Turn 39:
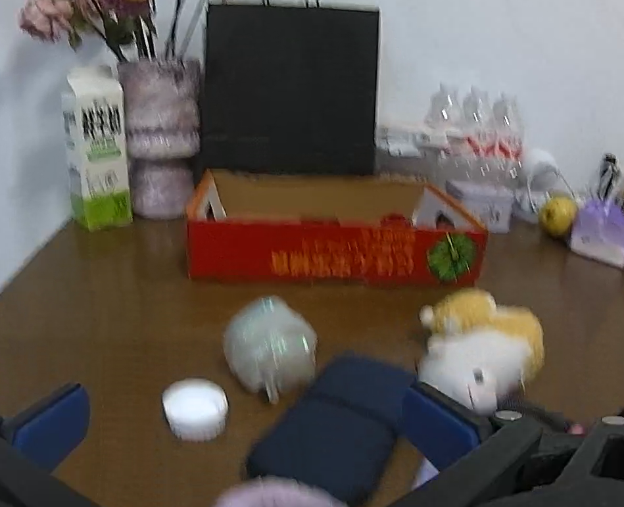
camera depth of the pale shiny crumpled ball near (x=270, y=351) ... 0.32 m.
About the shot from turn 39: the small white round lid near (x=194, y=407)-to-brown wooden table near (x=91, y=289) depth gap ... 0.19 m.
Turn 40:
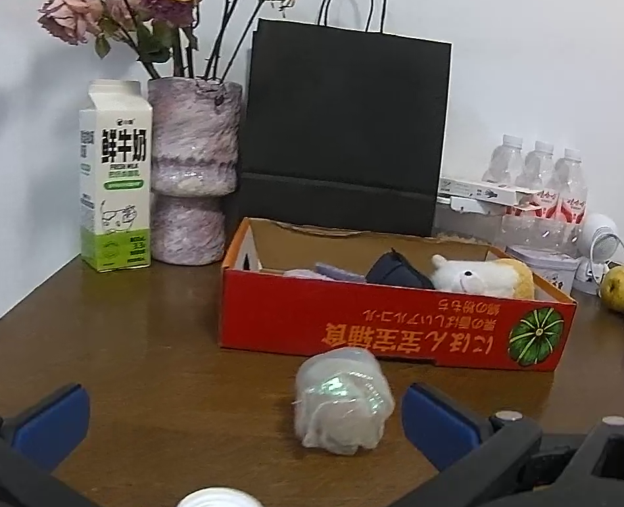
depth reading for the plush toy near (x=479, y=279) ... 0.42 m.
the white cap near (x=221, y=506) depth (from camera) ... 0.21 m.
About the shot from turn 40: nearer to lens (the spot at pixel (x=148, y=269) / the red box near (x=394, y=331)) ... The red box near (x=394, y=331).
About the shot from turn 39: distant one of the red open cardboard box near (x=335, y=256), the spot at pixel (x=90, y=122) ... The spot at pixel (x=90, y=122).
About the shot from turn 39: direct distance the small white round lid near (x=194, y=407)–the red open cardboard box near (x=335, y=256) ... 0.26 m.
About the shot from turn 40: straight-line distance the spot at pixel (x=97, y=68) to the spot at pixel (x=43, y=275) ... 0.35 m.
